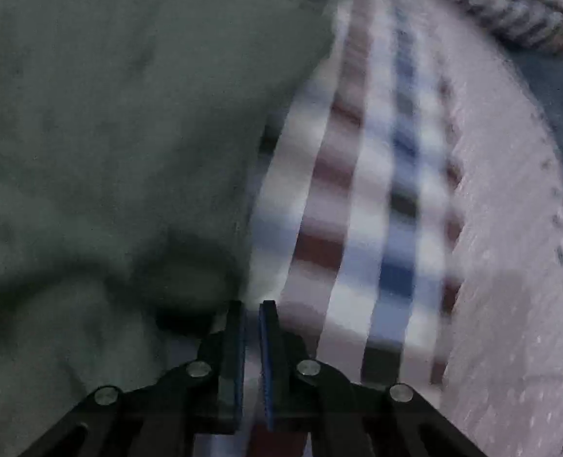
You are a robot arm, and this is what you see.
Input: Could you estimate how far the surface at (265,166) is from the camera?
A. 0.30 meters B. 0.60 meters C. 0.15 meters D. 0.07 meters
Output: C. 0.15 meters
Input: Camera distance of the surface at (384,272)?
A. 0.09 meters B. 0.44 meters C. 0.26 meters D. 0.15 meters
Output: D. 0.15 meters
Input: I'd like the distance from the camera to the surface at (447,9).
A. 0.59 meters B. 0.38 meters
Output: B. 0.38 meters
Input: Quick one: depth of the surface at (317,311)?
A. 0.13 meters B. 0.52 meters C. 0.26 meters
Output: A. 0.13 meters
Input: How far away does the surface at (70,162) sit from the point where this was shot?
A. 0.09 meters B. 0.20 meters
Output: A. 0.09 meters
Input: what is distance of the surface at (364,393) to the camera
A. 0.04 meters B. 0.07 meters
Output: B. 0.07 meters
